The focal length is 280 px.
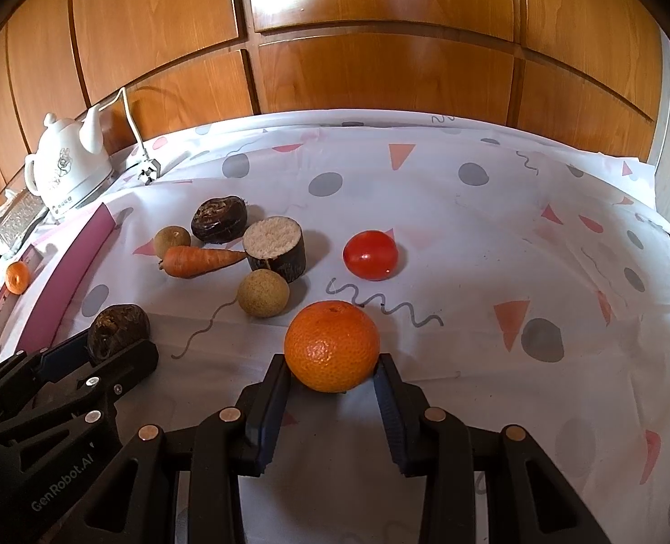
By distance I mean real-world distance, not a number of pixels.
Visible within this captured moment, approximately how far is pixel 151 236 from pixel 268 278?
0.142 metres

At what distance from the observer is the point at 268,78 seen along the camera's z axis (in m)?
0.324

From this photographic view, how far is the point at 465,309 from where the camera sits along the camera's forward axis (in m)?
0.139

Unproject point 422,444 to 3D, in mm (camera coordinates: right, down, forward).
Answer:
(25, 48, 65)

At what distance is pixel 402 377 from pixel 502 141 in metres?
0.353

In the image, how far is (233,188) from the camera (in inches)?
9.54

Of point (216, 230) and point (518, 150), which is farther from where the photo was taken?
point (518, 150)

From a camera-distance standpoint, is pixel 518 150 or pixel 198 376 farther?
pixel 518 150

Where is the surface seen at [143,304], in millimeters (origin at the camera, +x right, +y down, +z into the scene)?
(-124, 20, 150)

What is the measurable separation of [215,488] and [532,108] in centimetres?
50.2

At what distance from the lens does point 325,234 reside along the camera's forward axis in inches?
7.48

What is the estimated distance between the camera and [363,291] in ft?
0.504

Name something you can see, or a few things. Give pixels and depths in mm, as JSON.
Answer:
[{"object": "patterned cloth", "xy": [495, 242], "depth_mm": 174}, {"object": "orange", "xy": [332, 345], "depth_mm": 98}]

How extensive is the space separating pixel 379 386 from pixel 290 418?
0.130 ft

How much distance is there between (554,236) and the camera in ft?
0.589

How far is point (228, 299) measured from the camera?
153 mm

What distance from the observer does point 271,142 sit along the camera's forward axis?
1.019ft

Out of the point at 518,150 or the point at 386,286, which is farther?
the point at 518,150
